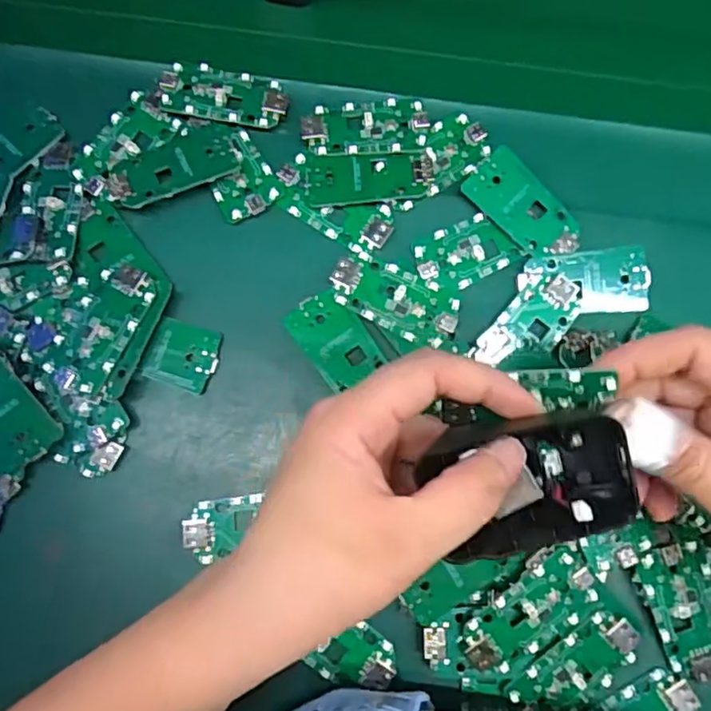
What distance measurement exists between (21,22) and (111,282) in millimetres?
155

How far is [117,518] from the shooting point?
30.2 cm

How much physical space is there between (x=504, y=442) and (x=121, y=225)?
21.7 cm

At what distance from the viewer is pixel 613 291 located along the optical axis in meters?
0.303

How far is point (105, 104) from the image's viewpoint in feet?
1.030

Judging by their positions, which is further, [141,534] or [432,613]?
[141,534]

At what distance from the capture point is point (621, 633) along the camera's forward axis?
0.273m

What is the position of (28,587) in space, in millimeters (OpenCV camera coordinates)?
(-160, 113, 299)

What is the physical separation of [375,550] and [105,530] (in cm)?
17.8

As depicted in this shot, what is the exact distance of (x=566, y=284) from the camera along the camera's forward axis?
0.298 meters

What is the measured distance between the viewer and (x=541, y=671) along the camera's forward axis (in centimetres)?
27.6

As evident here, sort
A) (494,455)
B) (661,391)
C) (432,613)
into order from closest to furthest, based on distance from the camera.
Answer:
(494,455) → (661,391) → (432,613)

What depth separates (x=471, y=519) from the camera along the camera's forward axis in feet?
0.631

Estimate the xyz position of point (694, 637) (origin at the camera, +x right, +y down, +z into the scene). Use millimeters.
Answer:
(156, 130, 282)

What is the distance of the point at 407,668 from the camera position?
0.916ft

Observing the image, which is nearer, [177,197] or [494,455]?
[494,455]

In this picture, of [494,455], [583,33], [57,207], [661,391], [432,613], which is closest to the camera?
[494,455]

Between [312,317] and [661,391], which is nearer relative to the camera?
[661,391]

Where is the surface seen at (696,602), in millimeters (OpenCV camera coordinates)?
(156, 113, 280)

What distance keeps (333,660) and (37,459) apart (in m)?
0.164

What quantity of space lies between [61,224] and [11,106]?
7.4 centimetres

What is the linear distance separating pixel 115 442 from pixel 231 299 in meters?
0.087

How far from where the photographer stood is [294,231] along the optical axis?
0.311m
